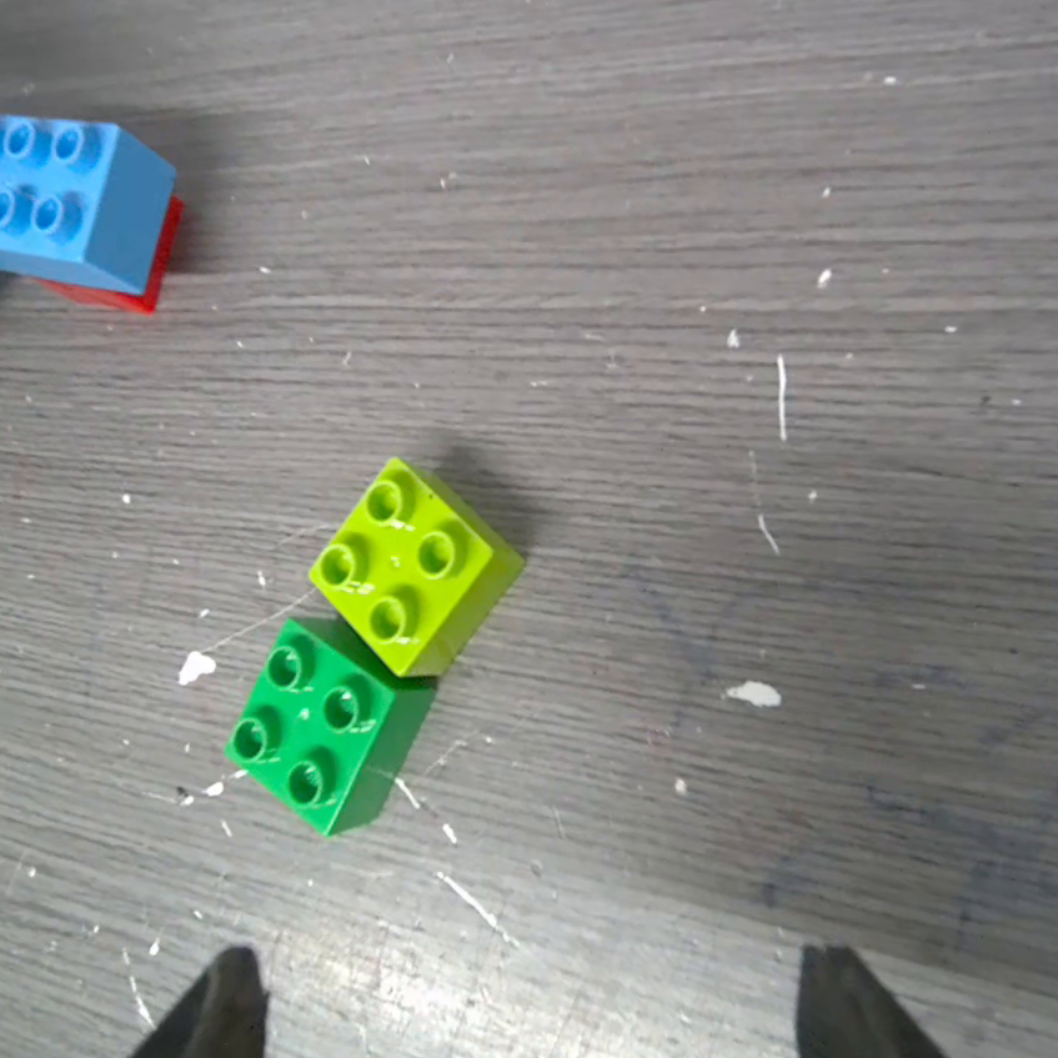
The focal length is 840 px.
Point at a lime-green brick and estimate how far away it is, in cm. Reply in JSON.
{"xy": [416, 567], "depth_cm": 16.9}
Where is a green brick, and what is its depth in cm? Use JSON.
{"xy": [334, 712], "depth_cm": 17.4}
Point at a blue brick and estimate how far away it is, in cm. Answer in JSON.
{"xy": [41, 197], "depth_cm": 19.4}
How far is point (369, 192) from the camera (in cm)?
21.5
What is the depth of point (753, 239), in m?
0.179
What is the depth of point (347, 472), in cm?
20.5
